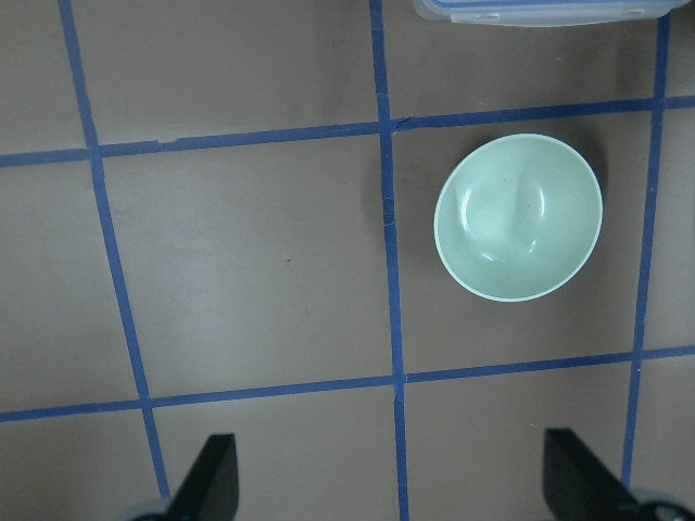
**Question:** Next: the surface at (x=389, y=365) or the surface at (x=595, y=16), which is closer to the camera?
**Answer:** Closer: the surface at (x=595, y=16)

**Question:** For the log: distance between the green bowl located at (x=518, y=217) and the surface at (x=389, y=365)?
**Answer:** roughly 18.3cm

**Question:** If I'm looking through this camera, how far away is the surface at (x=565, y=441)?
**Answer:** 13.4cm, roughly.

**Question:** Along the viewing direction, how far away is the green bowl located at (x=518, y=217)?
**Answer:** About 44.9cm from the camera.

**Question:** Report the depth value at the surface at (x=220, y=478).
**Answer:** Approximately 12.8cm.

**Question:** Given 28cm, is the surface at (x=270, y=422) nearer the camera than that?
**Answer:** nope

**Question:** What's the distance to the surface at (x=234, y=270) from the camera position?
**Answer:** It's about 45.6cm away.

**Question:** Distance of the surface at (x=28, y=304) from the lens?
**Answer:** 45.6cm.

